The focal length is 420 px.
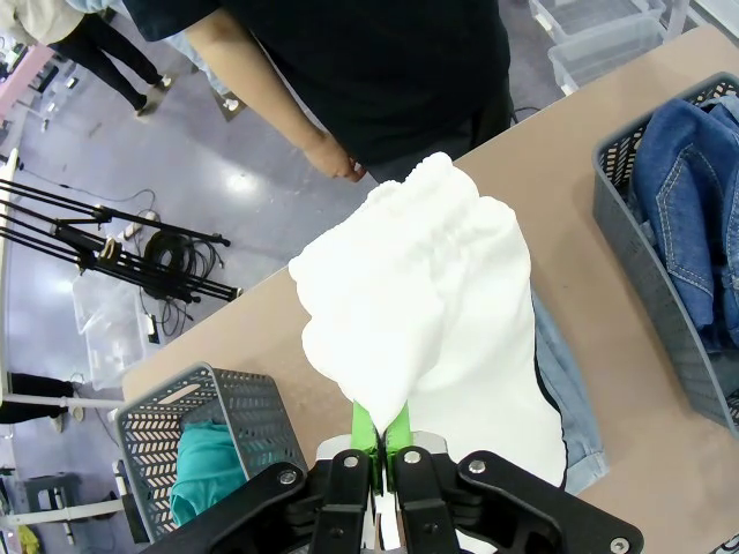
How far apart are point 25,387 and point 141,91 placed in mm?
2225

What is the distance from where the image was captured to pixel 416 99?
0.550 metres

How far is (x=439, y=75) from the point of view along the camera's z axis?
52.2cm

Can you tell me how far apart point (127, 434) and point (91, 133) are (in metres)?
3.277

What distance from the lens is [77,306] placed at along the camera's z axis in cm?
203.7

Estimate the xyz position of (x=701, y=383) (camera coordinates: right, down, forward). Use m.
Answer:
(0.302, 0.095, 0.283)

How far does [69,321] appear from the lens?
7.818 ft

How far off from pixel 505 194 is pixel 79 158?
3497 mm

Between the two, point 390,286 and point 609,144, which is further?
point 609,144

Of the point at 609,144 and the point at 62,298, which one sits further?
the point at 62,298

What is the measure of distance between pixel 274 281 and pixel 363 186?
111.0cm

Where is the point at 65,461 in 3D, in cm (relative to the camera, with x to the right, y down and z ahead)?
(-205.4, 124.1, 210.4)

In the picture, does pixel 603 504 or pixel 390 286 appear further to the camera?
pixel 603 504

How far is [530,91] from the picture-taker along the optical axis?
1.400 m

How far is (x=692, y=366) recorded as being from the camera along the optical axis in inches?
11.64

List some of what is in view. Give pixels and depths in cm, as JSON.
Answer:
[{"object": "shirt", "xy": [427, 313], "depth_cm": 13.4}]

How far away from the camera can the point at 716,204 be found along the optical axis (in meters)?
0.264

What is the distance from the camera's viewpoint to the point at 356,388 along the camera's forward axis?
0.424 feet
